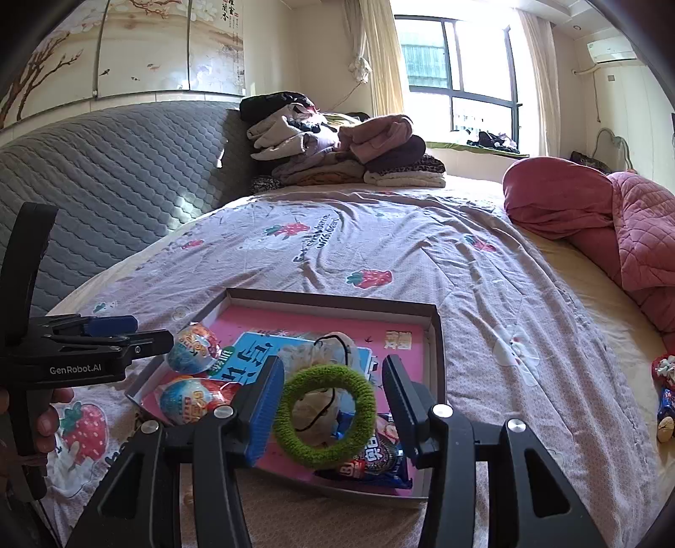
> Find the distance between point [155, 192] and the blue snack packet seen at [373, 457]. Use a full sentence.
From point [155, 192] to the blue snack packet seen at [373, 457] it is 103.4 centimeters.
> Is the camera closer to point [408, 340] than to the blue snack packet seen at [373, 457]? Reply YES or NO.
NO
> Would the green scrunchie seen at [325, 415] be more than 30 centimeters from the camera in this shot? Reply YES or NO.
NO
> Camera-to-point [456, 485] range? Use a full sentence.
The camera's distance to point [456, 485] comes out to 4.5 centimeters.
> Report the depth value at point [133, 432]. Use a full sentence.
The scene depth at point [133, 432] is 18.4 centimeters.
> How far does the camera sit from point [324, 459]? Use a full sentence.
Along the camera's viewing axis, point [324, 459] is 14.0 centimeters out.
